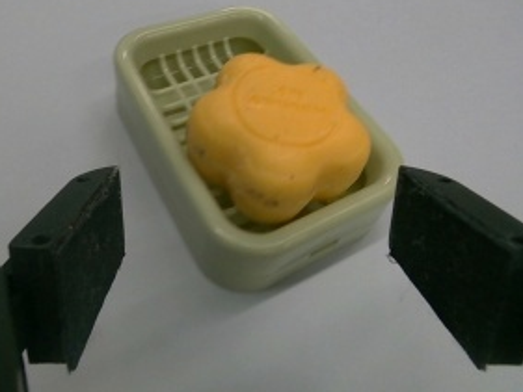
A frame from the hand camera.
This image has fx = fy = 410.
A grasp on the orange flower-shaped soap at (x=276, y=136) requires a jaw opening of about 6.5 cm.
The estimated depth of the pale green soap dish at (x=229, y=247) from the camera is 13.1 cm.
